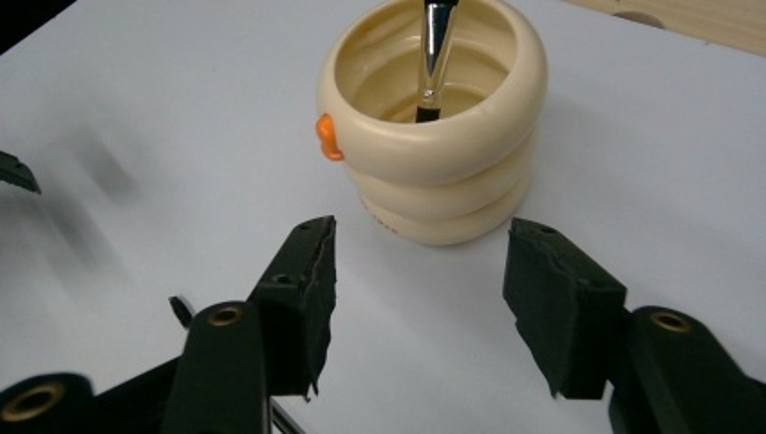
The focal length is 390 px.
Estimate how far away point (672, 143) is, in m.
0.223
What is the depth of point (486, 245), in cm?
22.1
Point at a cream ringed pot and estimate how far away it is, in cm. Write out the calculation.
Location: (434, 136)
Endpoints: (317, 122), (537, 122)
Size in pixels = 537 − 317 = 220 px
Actual size ≈ 9.1 cm
Depth = focal length × actual size ÷ size in pixels = 390 × 9.1 ÷ 220 = 16.1 cm
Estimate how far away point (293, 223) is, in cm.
25.9
